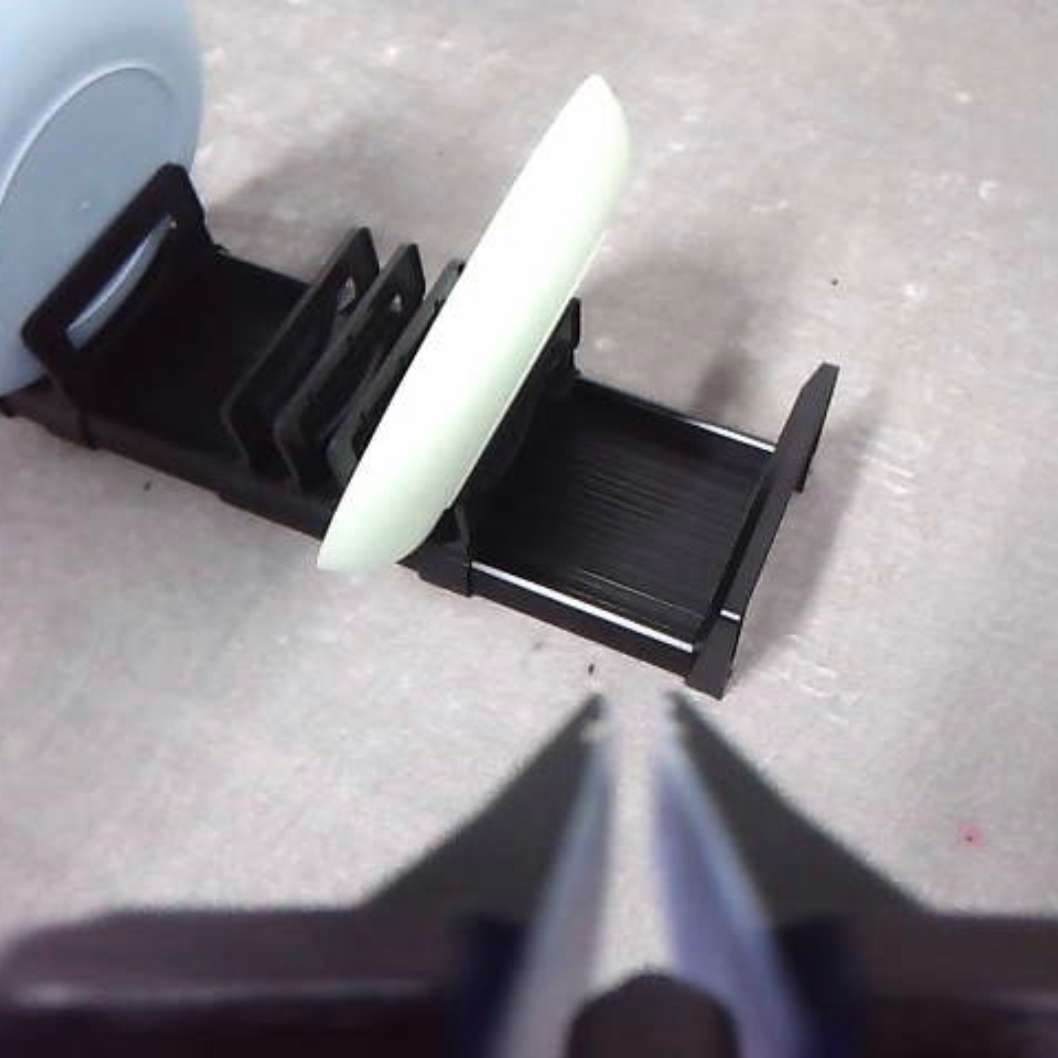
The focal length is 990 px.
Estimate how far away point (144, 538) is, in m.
0.436
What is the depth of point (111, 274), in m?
0.423
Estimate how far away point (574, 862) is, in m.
0.087
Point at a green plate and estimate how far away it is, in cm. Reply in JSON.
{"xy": [483, 329], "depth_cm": 27.0}
